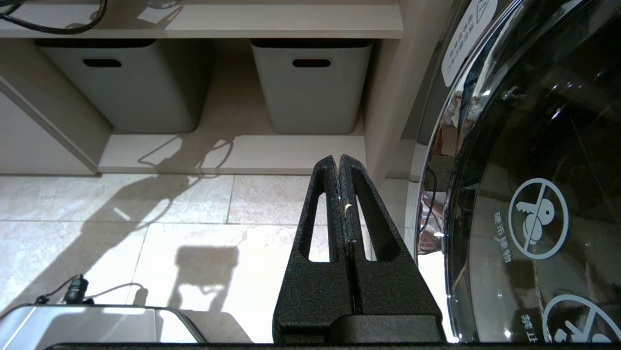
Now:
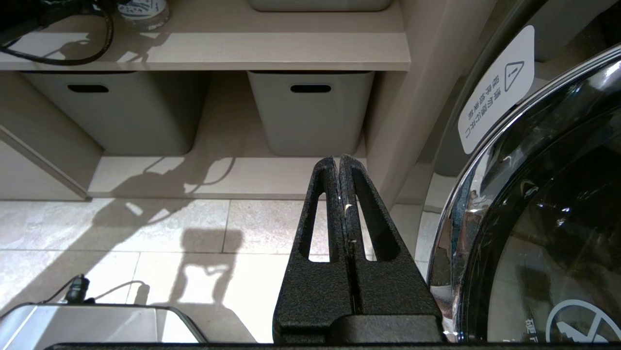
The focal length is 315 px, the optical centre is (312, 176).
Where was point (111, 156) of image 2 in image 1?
[120, 134]
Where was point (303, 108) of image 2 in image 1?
[304, 82]
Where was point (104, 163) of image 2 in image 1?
[113, 140]
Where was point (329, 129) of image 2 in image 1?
[329, 105]
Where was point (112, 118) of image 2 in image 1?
[123, 93]
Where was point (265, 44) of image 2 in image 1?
[270, 14]
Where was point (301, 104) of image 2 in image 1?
[302, 78]
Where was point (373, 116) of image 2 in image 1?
[371, 92]
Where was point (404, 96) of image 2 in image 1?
[398, 63]
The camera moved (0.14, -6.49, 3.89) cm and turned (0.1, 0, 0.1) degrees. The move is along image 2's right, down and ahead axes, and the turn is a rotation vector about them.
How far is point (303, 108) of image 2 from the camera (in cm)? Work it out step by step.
Match in image 1: (304, 82)
Lens distortion: small
Without the rotation = (304, 82) rotated by (-0.1, 0, -0.1) degrees = (304, 83)
Parallax in y = 83 - 108 = -25 px
Pixels from centre = 83 - 176 = -93 px
Depth = (focal length * move down - pixels from centre * move ahead) / parallax = (315 * (-6.49) - (-93) * 3.89) / (-25) = (-2044.35 - (-361.77)) / (-25) = -1682.58 / (-25) = 67.3 cm
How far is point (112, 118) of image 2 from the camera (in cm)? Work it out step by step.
Match in image 1: (123, 93)
Lens distortion: small
Without the rotation = (123, 93) rotated by (-0.1, 0, -0.1) degrees = (123, 94)
Parallax in y = 94 - 118 = -24 px
Pixels from centre = 94 - 176 = -82 px
Depth = (focal length * move down - pixels from centre * move ahead) / parallax = (315 * (-6.49) - (-82) * 3.89) / (-24) = (-2044.35 - (-318.98)) / (-24) = -1725.37 / (-24) = 71.9 cm
